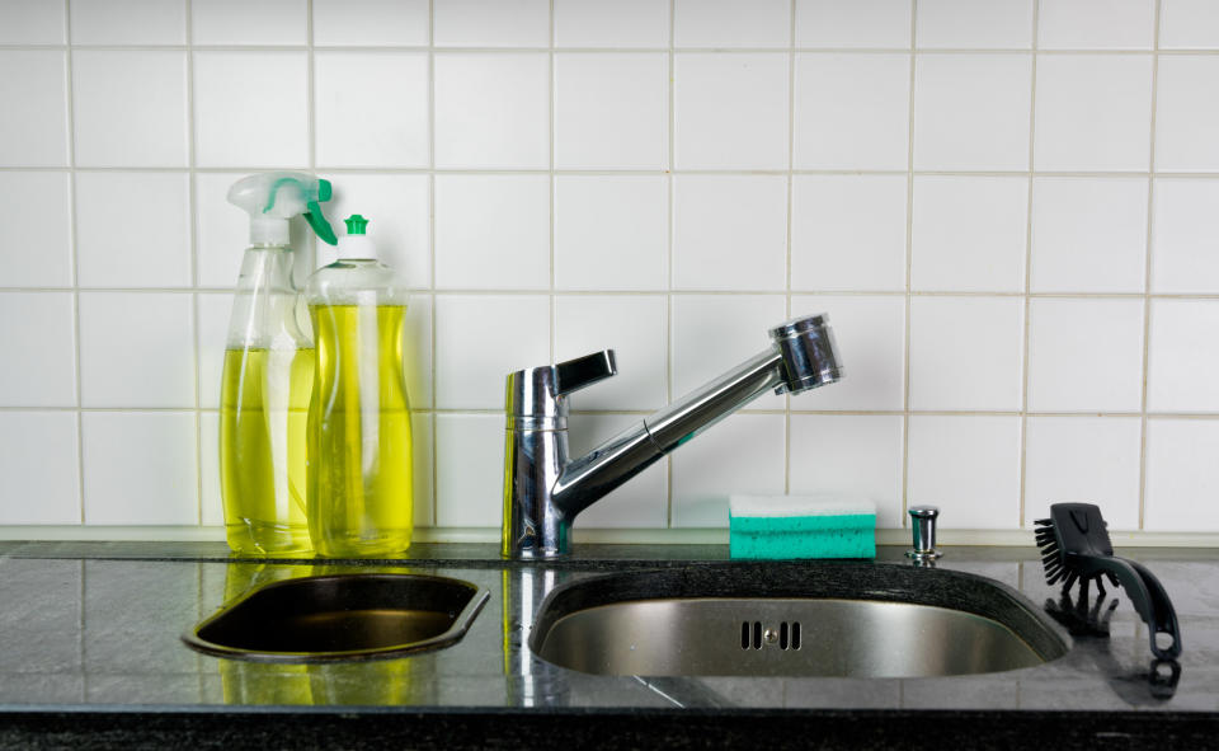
The chrome kitchen faucet — real length? Answer: My estimate is 26.1 centimeters.
From end to end, how long is the green and white sponge? Answer: Best guess, 10.7 centimeters.
From this vantage point, how far off is the green and white sponge? Answer: It's about 101.6 centimeters away.
Camera distance of the chrome kitchen faucet? Answer: Roughly 100.6 centimeters.
How far away from the viewer does the stainless steel sink basin located at (792, 624) sit? Answer: Maybe 101.3 centimeters.
